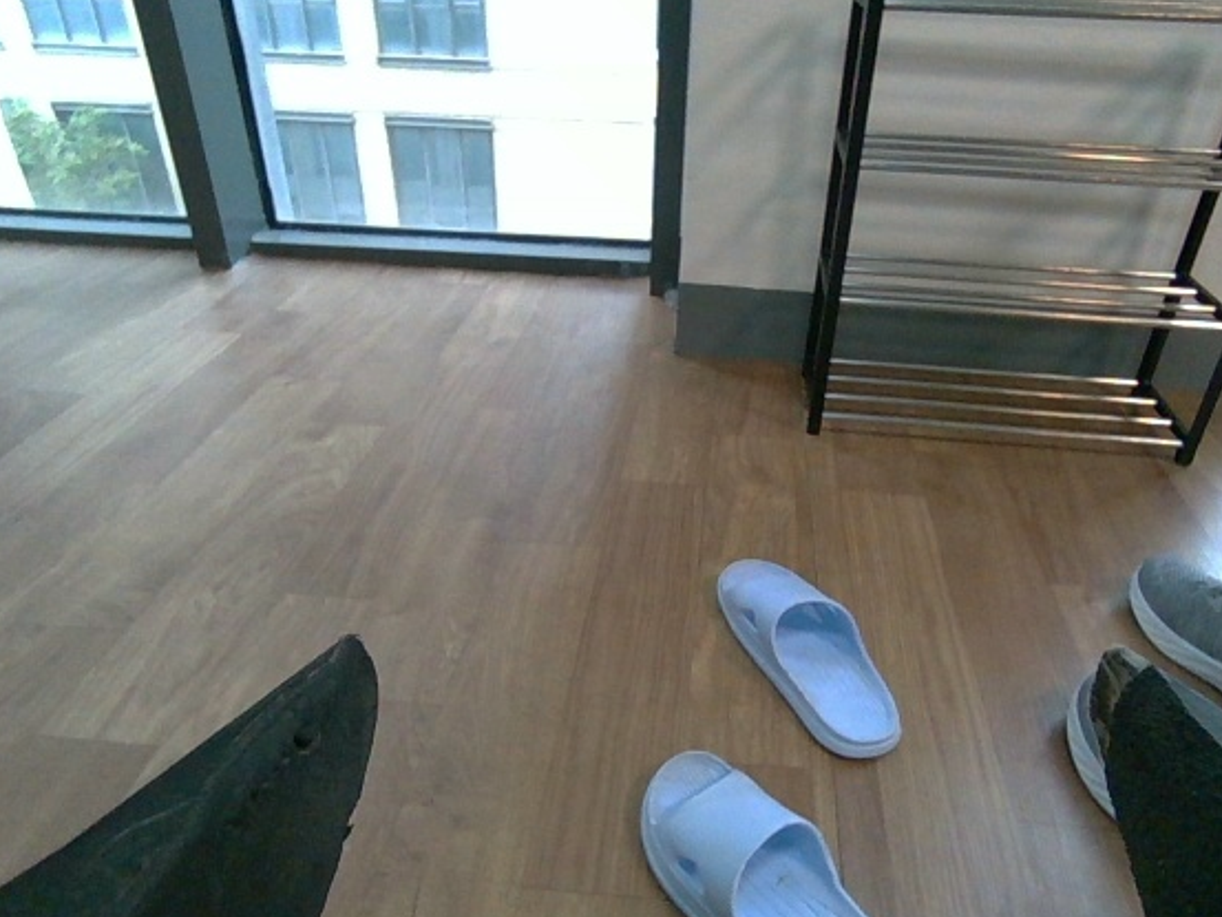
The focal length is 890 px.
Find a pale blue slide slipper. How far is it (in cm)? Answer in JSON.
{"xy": [803, 637], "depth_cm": 77.6}
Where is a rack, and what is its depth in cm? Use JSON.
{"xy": [988, 414], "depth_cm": 118.8}
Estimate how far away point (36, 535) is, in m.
0.953
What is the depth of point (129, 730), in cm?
71.9
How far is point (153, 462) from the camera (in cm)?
108.5
